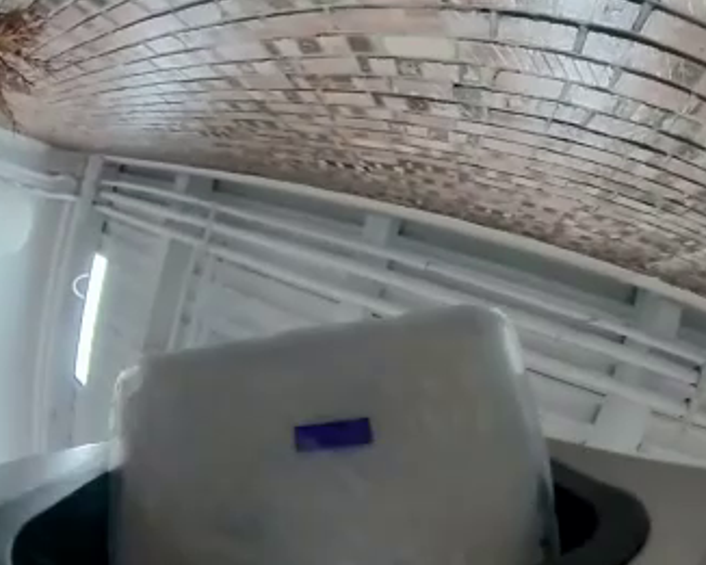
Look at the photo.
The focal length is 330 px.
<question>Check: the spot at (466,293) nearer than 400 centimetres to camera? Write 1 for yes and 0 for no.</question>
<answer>1</answer>
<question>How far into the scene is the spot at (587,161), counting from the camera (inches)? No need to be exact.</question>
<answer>I'd estimate 24 inches.</answer>
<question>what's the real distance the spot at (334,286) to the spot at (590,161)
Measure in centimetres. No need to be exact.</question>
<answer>Just about 134 centimetres.</answer>
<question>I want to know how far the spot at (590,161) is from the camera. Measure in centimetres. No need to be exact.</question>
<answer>The depth is 61 centimetres.</answer>
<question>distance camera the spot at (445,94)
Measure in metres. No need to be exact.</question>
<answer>Maybe 0.56 metres.</answer>
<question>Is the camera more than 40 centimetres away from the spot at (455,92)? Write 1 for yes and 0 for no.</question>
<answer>1</answer>
